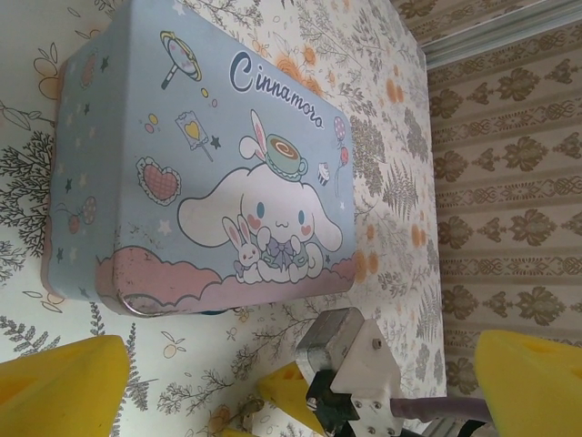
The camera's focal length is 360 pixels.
- further back: the pale blue Cinnamoroll tin located at <201, 164> or the surface at <370, 114>: The surface at <370, 114>.
- the surface at <87, 189> depth estimate: 14 cm.
- the surface at <506, 381> distance from lens: 8 cm.
- the surface at <267, 70> z distance from camera: 19 cm.
- which nearer the surface at <380, 403> or the surface at <306, 119>: The surface at <380, 403>.
